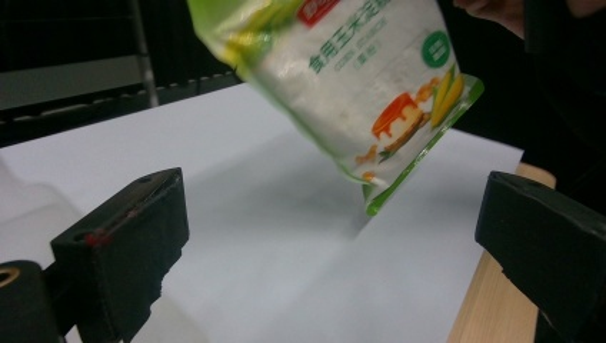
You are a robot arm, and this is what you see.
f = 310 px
What's the camera's distance to point (x=205, y=177)? I need it in cm. Just the number. -> 35.6
Point (x=65, y=115) vs the pouch @ (x=358, y=79), which is nearer the lens? -> pouch @ (x=358, y=79)
Is point (x=325, y=73) at a shallower depth than point (x=153, y=116)? True or false? -> true
What's the depth to point (x=126, y=139)? I need it in cm. Just the number. -> 41.9
